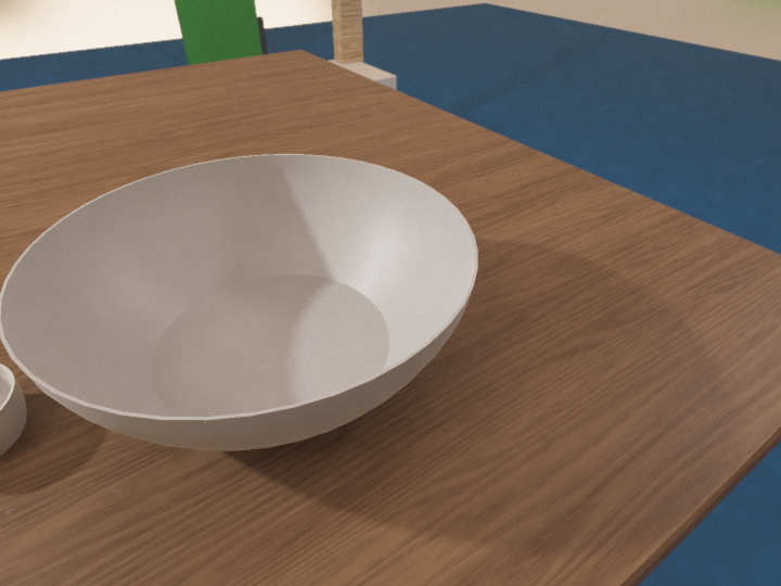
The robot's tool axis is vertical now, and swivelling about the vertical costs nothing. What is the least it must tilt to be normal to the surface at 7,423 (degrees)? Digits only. 85
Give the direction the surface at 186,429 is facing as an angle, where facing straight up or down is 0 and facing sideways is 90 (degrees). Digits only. 82
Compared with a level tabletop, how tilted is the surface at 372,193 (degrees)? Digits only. 70
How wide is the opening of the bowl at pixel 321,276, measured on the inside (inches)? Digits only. 8.2
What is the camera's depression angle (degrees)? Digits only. 38
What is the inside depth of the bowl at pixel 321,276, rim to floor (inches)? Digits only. 2.6
